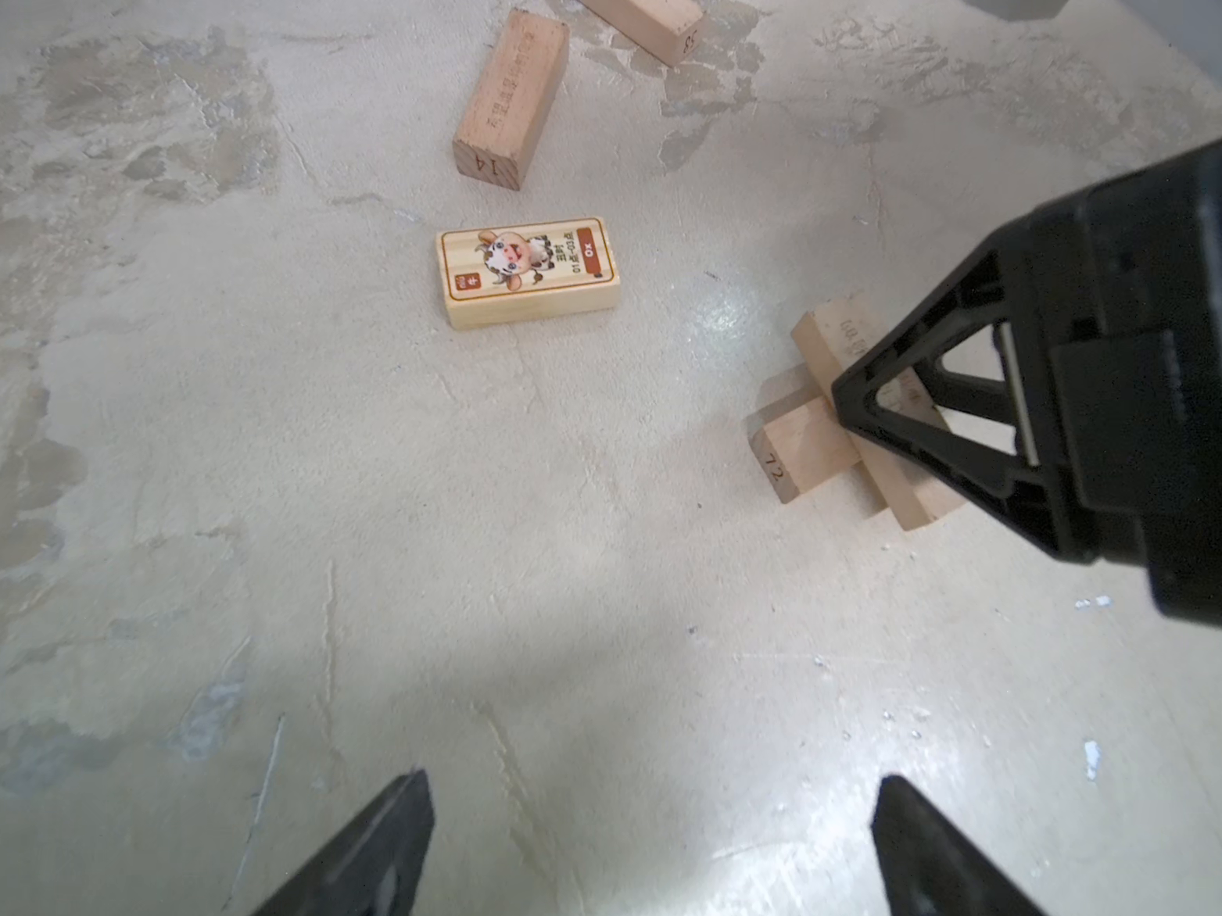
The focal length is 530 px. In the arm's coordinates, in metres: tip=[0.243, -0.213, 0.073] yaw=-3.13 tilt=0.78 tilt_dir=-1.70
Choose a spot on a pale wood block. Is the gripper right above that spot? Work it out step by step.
Pale wood block: at (507, 109)
Where the gripper would land: (616, 705)
Error right in the picture ~ -0.046 m
Error up in the picture ~ 0.201 m
Picture right, in the arm's axes = (cos(yaw), sin(yaw)) = (cos(-3.13), sin(-3.13)) = (-1.000, -0.012)
Picture up, in the arm's axes = (-sin(yaw), cos(yaw)) = (0.012, -1.000)
Move = error right * picture right + error up * picture up = -0.046 * (-1.000, -0.012) + 0.201 * (0.012, -1.000) = (0.048, -0.200) m
Target = tip + move = (0.243, -0.213) + (0.048, -0.200) = (0.291, -0.413) m
Distance to move = sqrt(0.048**2 + (-0.200)**2) = 0.206 m
Lined up (within 0.02 m)? 0.206 >= 0.02, so no
